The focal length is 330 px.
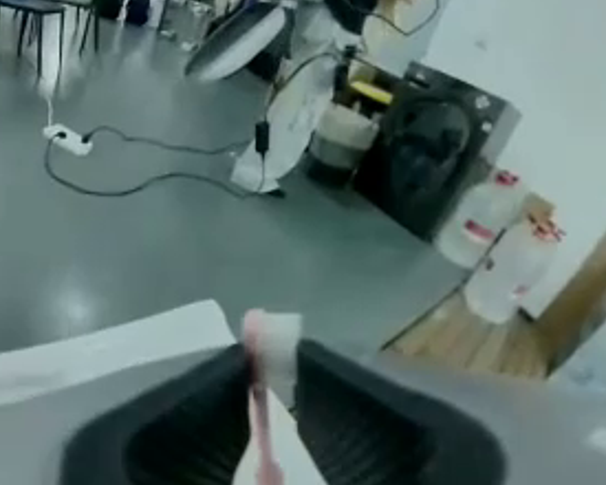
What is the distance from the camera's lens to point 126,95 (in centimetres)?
171.8

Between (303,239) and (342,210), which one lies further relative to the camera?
(342,210)

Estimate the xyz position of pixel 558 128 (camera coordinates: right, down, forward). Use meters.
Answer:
(1.644, -0.644, 1.789)

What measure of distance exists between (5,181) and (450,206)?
1.93 meters

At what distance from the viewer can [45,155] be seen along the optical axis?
39.90 inches

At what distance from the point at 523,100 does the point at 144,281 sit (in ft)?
7.81

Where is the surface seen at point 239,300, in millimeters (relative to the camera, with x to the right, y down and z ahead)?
(-184, 174, 972)

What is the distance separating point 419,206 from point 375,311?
0.79 m

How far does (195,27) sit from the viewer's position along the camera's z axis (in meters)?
3.44

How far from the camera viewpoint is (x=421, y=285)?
1.48 meters

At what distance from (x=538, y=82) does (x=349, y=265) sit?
5.849ft

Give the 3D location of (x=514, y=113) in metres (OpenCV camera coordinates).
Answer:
(1.123, -0.626, 1.524)

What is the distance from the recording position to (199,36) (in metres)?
3.48

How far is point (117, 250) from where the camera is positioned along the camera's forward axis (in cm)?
88.9

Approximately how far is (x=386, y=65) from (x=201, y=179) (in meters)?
2.30

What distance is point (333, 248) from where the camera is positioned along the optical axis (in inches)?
55.70

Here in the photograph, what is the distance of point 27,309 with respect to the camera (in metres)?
0.63

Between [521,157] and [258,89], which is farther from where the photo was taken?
[258,89]

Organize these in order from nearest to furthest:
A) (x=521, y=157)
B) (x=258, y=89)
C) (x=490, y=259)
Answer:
1. (x=490, y=259)
2. (x=521, y=157)
3. (x=258, y=89)

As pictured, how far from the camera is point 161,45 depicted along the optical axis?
3.26 m

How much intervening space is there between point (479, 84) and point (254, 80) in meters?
2.34

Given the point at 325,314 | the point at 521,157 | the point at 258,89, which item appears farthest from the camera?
the point at 258,89

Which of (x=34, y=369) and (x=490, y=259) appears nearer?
(x=34, y=369)
